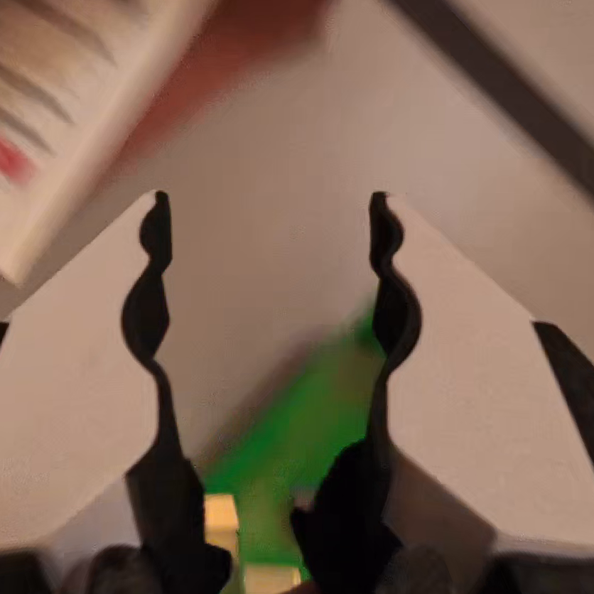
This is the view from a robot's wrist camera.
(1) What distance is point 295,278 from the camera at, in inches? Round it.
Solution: Around 17 inches.
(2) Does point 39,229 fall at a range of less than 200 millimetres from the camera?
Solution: No.
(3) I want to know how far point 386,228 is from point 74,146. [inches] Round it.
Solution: Around 14 inches.
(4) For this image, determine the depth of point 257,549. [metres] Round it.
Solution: Around 0.40 metres.
